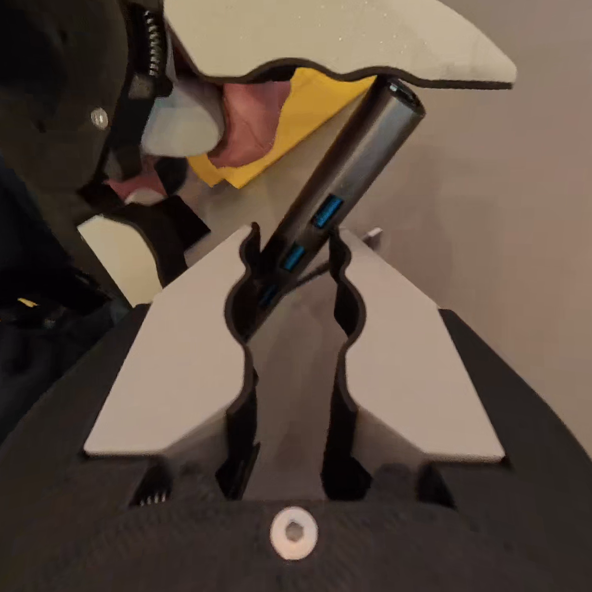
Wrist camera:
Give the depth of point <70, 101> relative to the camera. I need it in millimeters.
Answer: About 113 mm
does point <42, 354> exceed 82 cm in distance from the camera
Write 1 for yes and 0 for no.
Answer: 0
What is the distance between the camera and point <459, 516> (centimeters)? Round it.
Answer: About 5 cm
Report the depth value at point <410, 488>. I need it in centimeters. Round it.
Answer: About 6 cm
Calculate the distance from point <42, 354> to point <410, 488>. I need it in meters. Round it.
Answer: About 0.36 m
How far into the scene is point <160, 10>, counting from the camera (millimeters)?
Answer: About 98 mm
